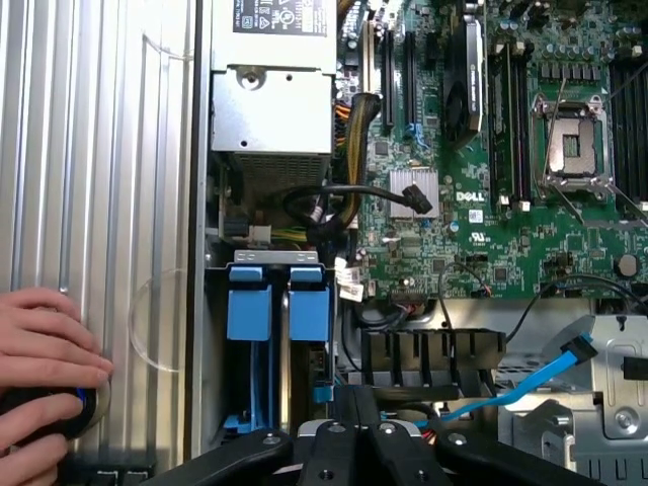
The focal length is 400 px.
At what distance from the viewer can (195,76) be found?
0.204 m

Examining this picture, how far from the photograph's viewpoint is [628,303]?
373mm

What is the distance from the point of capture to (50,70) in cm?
37.4

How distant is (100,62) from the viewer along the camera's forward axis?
37.7cm

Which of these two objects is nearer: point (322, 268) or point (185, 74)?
point (322, 268)

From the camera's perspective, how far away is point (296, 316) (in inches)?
8.39

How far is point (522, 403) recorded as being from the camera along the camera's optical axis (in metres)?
0.277

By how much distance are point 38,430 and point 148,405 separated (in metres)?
0.081

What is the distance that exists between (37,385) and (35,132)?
0.763 ft

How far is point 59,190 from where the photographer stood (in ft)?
1.204

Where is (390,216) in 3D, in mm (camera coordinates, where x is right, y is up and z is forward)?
(59, 28, 354)

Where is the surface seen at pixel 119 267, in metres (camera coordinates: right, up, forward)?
(-0.188, -0.019, 0.366)

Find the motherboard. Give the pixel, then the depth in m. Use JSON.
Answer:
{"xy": [485, 232], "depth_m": 0.368}

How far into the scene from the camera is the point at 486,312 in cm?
37.7

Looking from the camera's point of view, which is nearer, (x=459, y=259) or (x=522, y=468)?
(x=522, y=468)

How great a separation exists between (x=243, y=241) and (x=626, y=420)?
11.65 inches

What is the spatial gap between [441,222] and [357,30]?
0.193 meters

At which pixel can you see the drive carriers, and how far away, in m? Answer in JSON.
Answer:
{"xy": [250, 315], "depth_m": 0.211}

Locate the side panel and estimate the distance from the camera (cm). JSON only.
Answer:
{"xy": [100, 151], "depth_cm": 37.2}

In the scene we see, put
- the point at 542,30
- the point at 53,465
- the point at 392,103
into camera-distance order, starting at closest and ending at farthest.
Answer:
the point at 53,465 → the point at 392,103 → the point at 542,30
